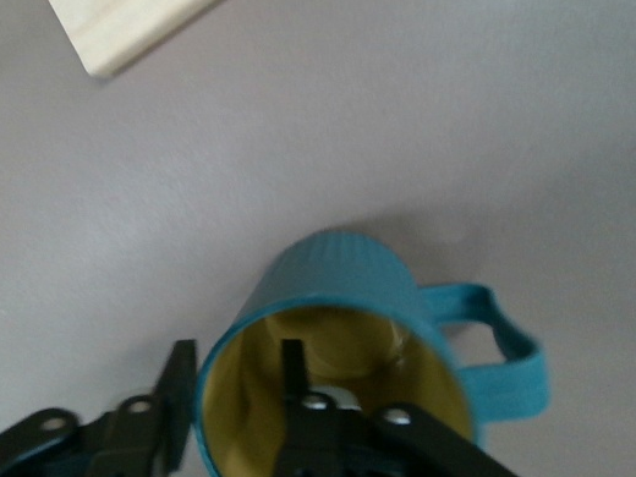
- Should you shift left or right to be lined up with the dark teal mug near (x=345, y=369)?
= right
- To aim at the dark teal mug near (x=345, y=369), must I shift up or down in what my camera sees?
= down
